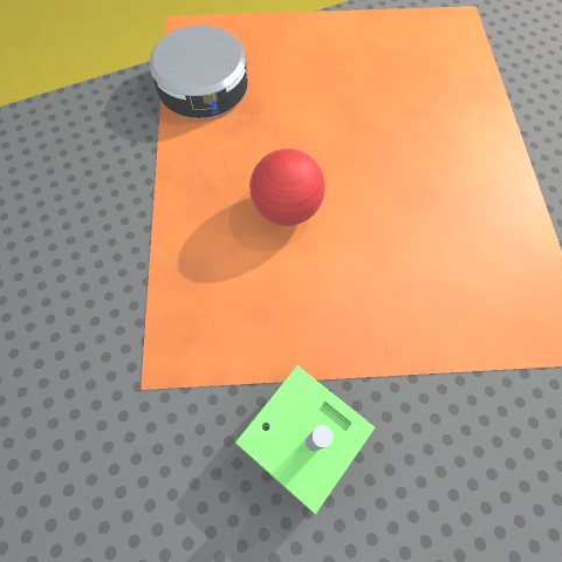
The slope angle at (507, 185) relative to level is 0 deg.
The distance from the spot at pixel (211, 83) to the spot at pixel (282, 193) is 5 inches.
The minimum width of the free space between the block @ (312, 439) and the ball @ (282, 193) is 4 inches.
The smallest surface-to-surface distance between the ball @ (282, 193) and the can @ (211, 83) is 3 inches.
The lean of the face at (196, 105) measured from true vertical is 0 deg.
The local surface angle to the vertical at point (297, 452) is 90 deg.
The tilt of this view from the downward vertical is 23 deg.
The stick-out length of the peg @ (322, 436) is 2 inches.
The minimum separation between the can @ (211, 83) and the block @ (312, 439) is 10 inches.
